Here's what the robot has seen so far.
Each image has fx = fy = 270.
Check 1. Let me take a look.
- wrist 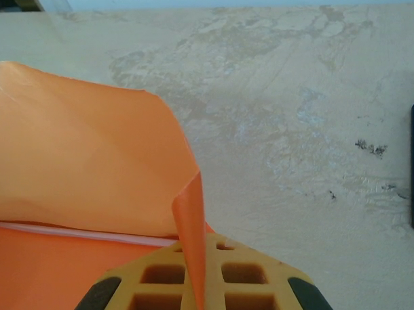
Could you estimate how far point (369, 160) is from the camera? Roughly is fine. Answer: ~278mm
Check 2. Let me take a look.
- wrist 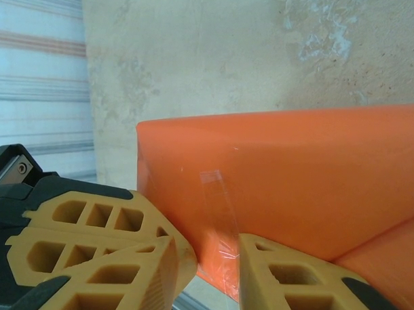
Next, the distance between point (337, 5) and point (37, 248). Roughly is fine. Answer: ~242mm
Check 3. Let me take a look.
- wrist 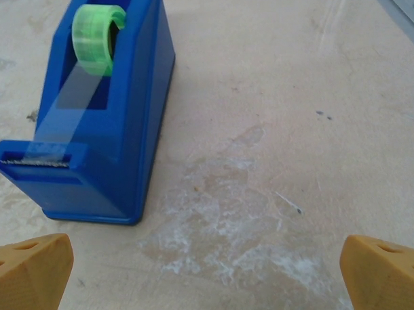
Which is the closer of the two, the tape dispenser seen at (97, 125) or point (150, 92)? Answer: the tape dispenser seen at (97, 125)
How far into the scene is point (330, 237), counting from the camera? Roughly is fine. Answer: ~155mm
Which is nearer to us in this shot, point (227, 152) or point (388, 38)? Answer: point (227, 152)
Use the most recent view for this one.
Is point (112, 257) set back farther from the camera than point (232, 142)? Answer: nope
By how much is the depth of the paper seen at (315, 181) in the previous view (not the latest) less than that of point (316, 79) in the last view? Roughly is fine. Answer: 144mm
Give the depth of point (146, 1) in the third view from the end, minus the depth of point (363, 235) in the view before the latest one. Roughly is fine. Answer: 440mm
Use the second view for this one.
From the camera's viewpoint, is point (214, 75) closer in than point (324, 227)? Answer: nope
